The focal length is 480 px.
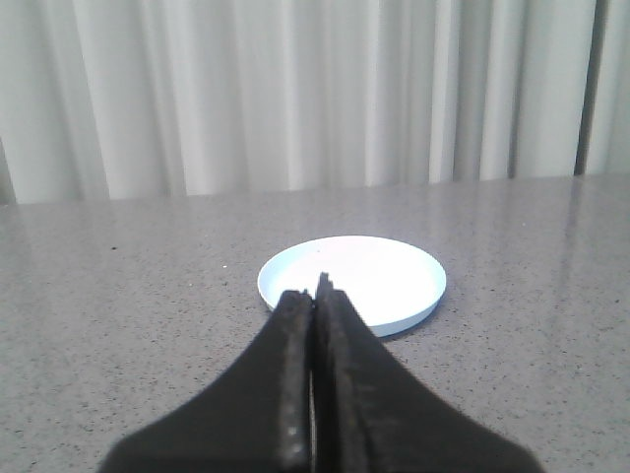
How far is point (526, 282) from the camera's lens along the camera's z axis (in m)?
0.483

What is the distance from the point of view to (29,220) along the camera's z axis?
0.749 meters

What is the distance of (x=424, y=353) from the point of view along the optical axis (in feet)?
1.279

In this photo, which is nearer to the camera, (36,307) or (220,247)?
(36,307)

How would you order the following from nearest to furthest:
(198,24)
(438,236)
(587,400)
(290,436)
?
(290,436) < (587,400) < (438,236) < (198,24)

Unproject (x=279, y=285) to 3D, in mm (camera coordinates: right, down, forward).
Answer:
(-38, 73, 497)

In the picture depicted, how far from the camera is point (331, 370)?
0.089m

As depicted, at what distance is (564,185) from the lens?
765 millimetres

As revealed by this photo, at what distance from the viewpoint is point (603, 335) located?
0.396 metres

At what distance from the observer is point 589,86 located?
30.81 inches

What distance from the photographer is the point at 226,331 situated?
0.433 meters

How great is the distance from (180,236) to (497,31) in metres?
0.558

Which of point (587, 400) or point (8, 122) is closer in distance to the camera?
point (587, 400)

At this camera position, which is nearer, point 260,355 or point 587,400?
point 260,355

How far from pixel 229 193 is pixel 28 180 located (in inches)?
13.06

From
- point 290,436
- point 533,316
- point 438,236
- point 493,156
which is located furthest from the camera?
point 493,156

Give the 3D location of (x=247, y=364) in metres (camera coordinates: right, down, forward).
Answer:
(-0.012, 0.026, 0.083)

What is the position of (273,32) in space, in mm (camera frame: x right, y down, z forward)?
(-64, -276, 732)

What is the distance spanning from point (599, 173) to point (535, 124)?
13.9 cm

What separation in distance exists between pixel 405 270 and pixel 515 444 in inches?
17.94

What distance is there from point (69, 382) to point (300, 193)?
0.481 metres

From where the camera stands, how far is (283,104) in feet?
2.524

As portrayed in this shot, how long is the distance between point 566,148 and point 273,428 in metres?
0.865
